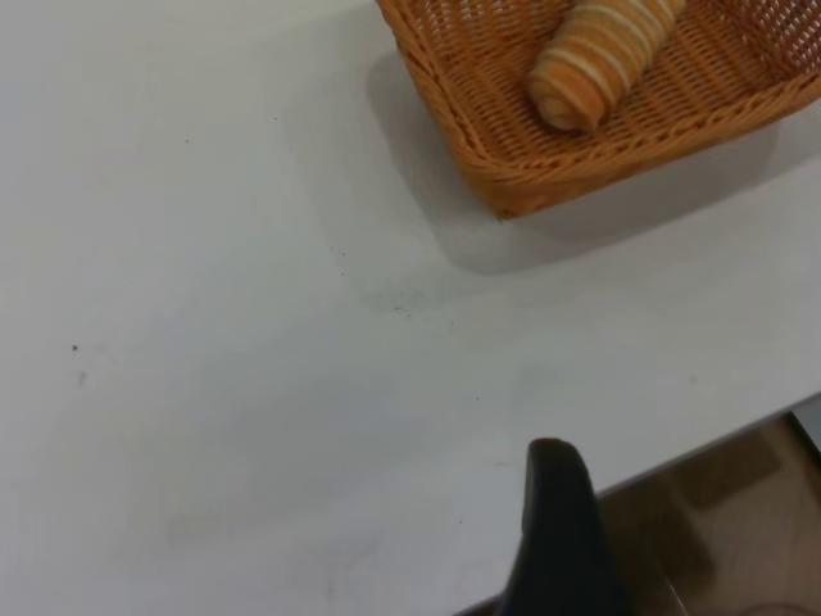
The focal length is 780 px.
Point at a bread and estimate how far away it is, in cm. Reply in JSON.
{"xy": [606, 44], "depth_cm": 50.4}
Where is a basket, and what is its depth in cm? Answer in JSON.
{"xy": [736, 64], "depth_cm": 55.3}
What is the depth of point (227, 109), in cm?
55.9
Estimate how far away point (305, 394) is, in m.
0.459
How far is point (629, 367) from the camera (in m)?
0.463
